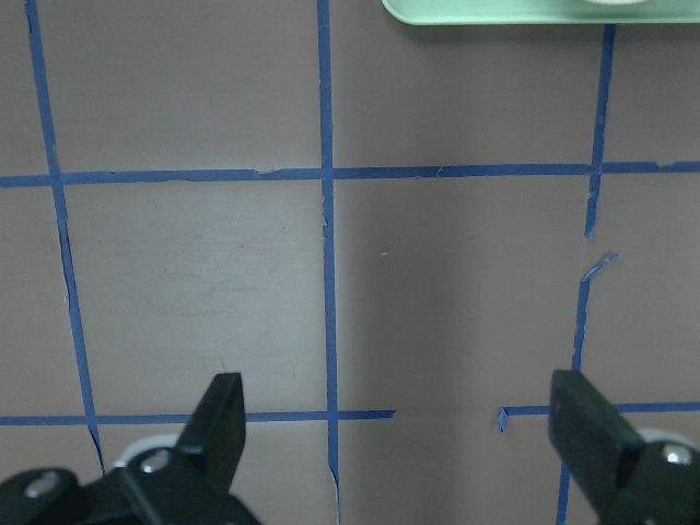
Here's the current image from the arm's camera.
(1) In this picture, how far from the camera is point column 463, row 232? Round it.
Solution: The depth is 46 centimetres.
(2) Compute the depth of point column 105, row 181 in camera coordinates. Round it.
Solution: Close to 45 centimetres.
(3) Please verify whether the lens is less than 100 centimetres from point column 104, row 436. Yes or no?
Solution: Yes
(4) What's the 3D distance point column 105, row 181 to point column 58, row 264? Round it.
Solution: It's about 9 centimetres.
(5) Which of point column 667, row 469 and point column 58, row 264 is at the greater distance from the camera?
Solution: That would be point column 58, row 264.
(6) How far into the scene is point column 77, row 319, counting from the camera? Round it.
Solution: Roughly 48 centimetres from the viewpoint.
